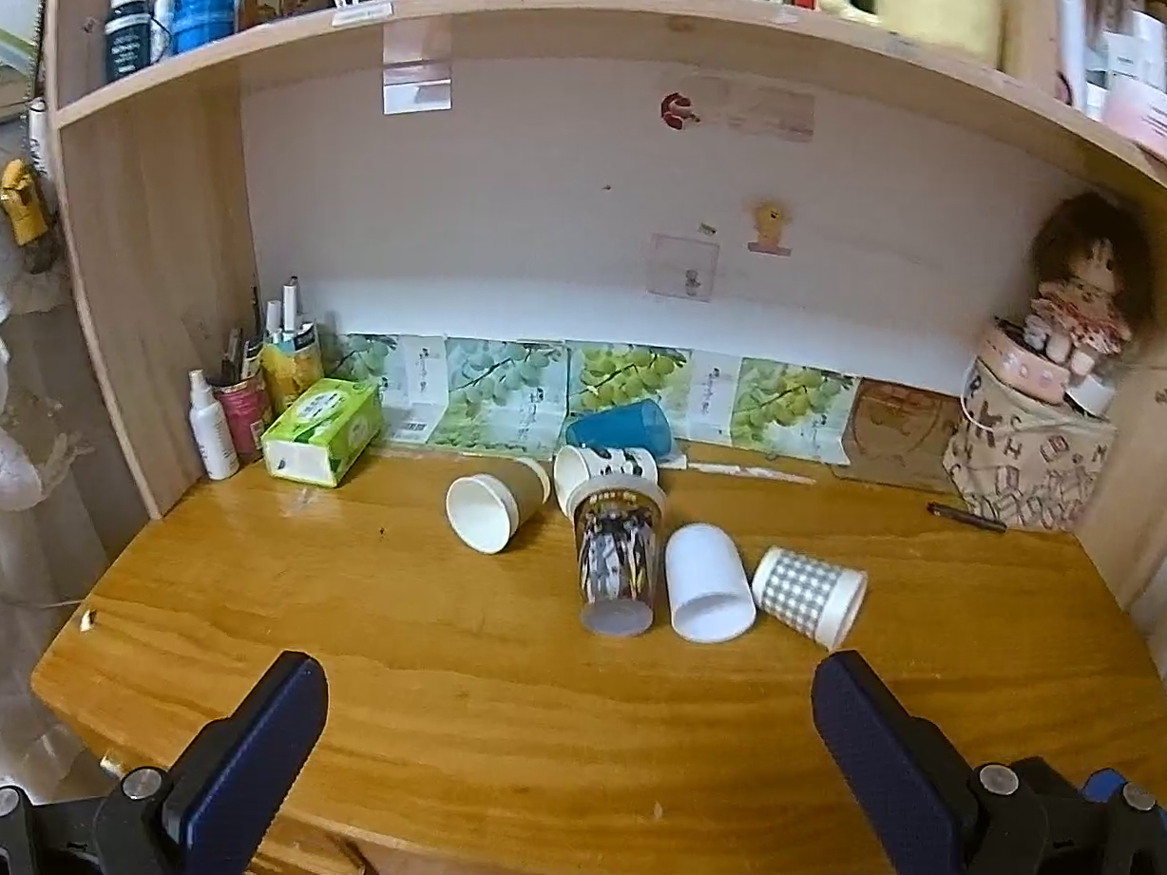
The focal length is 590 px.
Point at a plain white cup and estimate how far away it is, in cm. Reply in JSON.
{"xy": [706, 582], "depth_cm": 42.7}
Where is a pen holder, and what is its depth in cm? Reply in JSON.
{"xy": [292, 361], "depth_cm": 63.1}
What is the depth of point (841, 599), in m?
0.40
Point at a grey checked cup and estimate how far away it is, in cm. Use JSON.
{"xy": [807, 593], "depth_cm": 42.0}
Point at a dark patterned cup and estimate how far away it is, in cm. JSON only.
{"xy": [614, 562], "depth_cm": 43.2}
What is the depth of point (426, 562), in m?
0.51
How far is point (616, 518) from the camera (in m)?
0.46
